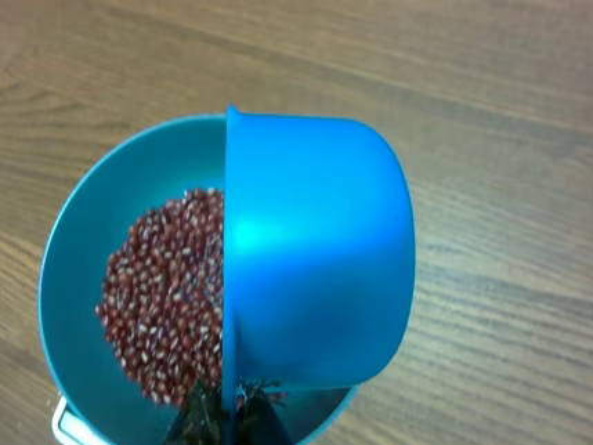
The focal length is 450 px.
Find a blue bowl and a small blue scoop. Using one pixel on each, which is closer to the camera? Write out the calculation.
Blue bowl: pixel (167, 161), depth ≈ 24.8 cm
Small blue scoop: pixel (318, 206), depth ≈ 10.2 cm
Compare the depths: 10.2 < 24.8
Closer: small blue scoop
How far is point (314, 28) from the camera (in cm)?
33.4
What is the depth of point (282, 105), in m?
0.327
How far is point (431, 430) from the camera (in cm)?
26.6
